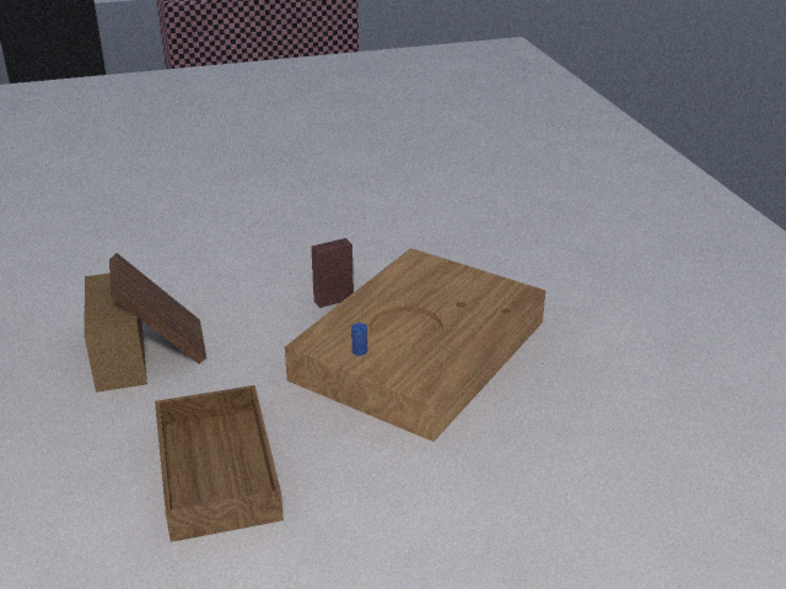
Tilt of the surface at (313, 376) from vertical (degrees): 0 deg
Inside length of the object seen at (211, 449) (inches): 4.0 inches
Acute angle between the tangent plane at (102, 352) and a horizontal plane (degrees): 90 deg
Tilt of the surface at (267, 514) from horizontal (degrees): 90 deg
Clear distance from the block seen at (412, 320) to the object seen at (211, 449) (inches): 1.5 inches
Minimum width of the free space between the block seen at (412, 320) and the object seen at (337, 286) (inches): 0.9 inches
